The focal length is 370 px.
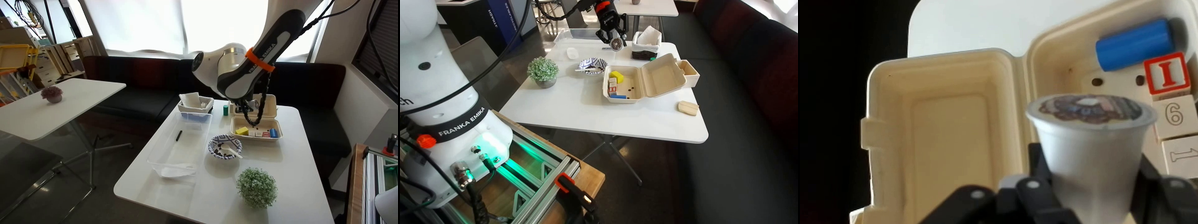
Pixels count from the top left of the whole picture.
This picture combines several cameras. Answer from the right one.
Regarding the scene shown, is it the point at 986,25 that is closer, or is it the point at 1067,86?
the point at 1067,86

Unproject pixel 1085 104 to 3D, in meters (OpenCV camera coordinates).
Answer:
(0.036, -0.003, 0.153)

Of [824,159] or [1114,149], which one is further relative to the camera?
[824,159]

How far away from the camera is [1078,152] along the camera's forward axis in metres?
0.130

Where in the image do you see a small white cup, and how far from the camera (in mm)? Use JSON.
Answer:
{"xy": [1099, 164], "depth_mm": 130}

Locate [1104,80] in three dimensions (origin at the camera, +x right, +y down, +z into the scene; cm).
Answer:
(10.0, -3.0, 35.0)

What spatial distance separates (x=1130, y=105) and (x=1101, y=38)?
0.211m

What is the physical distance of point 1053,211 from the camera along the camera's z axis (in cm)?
10.2

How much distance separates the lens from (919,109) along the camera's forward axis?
15.10 inches

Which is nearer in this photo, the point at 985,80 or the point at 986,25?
the point at 985,80

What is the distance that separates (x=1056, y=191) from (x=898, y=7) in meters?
0.988

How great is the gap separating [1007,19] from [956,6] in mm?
90

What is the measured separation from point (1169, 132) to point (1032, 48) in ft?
0.479

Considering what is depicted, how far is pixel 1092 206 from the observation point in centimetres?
13.8

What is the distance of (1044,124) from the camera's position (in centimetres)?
13.6

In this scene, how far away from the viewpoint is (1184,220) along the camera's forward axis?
9.6 centimetres

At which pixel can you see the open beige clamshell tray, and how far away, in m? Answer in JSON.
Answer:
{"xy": [950, 132], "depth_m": 0.374}

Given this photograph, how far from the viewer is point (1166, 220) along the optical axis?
112 millimetres

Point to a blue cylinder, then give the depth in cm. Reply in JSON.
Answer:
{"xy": [1135, 45], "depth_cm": 31.3}

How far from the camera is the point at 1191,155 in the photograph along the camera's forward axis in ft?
0.886
